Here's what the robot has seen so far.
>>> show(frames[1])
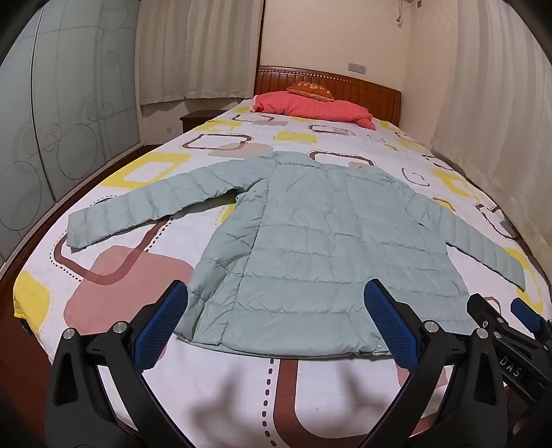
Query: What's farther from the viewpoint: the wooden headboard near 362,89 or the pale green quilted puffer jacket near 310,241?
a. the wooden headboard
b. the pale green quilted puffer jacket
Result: a. the wooden headboard
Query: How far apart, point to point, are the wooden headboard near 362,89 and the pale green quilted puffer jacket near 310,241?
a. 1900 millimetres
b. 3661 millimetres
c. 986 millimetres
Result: a. 1900 millimetres
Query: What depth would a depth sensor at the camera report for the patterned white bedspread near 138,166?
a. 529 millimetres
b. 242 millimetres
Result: a. 529 millimetres
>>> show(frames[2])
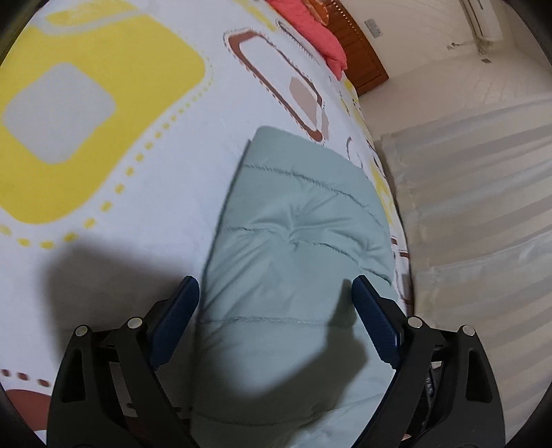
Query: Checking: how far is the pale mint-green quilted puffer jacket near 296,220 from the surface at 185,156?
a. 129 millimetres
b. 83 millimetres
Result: b. 83 millimetres
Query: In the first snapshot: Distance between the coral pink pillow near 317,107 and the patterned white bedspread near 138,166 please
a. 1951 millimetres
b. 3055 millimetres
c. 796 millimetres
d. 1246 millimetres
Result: d. 1246 millimetres
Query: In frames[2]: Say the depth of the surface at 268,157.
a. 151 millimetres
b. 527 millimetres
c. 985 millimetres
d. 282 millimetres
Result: a. 151 millimetres
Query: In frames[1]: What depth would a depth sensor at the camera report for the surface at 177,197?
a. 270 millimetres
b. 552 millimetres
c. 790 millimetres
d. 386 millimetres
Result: d. 386 millimetres
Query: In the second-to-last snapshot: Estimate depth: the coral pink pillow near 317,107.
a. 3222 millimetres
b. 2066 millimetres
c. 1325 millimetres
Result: c. 1325 millimetres
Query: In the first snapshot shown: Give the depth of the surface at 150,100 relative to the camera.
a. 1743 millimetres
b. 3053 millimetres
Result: a. 1743 millimetres
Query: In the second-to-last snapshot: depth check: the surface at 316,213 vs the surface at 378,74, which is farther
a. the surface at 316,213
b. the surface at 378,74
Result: b. the surface at 378,74
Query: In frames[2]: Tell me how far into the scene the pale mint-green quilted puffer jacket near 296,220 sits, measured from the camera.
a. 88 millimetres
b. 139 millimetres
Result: b. 139 millimetres
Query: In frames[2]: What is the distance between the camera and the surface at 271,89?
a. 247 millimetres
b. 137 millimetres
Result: a. 247 millimetres
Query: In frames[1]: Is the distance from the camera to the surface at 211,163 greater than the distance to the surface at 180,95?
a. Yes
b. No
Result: b. No
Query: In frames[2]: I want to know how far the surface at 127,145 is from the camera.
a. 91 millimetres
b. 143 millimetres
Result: a. 91 millimetres
